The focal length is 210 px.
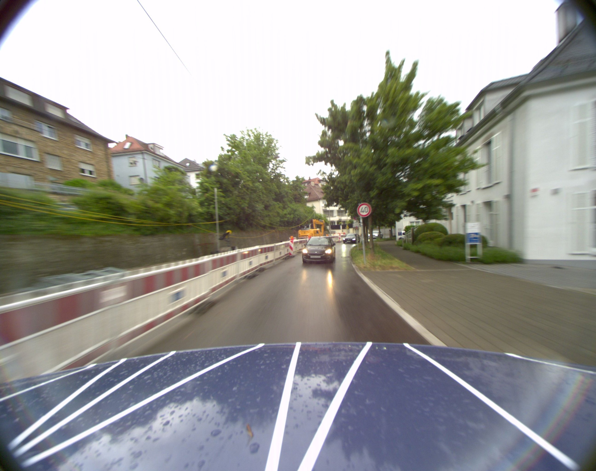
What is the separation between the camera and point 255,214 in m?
25.4

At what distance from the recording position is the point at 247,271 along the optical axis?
7.56 metres

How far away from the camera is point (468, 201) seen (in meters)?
13.2

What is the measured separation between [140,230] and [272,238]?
18.4m

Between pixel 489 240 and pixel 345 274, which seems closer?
pixel 345 274

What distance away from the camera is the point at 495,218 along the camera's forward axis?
1002 cm

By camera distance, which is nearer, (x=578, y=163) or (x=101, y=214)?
(x=578, y=163)

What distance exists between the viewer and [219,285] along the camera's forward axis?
18.2ft

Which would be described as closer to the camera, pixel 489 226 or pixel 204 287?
pixel 204 287

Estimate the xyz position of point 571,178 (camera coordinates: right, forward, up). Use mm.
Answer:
(9558, 7333, 2069)

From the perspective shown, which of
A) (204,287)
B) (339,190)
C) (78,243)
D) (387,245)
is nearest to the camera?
(204,287)

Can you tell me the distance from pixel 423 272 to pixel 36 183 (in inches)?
1201

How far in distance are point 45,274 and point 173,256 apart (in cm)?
647

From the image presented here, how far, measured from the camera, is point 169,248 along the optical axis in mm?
14280

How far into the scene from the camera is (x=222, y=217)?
20.3 metres

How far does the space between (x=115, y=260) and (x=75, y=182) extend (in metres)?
17.6

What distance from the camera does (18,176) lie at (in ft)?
57.4

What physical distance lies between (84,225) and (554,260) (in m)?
19.9

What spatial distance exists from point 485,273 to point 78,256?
16354mm

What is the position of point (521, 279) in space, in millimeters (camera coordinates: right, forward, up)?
(6786, 6395, -1266)

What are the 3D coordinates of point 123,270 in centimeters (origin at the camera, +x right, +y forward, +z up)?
(-919, 1093, -172)

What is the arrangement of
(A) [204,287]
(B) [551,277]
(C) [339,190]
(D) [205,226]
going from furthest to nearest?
(D) [205,226] > (C) [339,190] > (B) [551,277] > (A) [204,287]

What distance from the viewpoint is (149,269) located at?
12411 millimetres
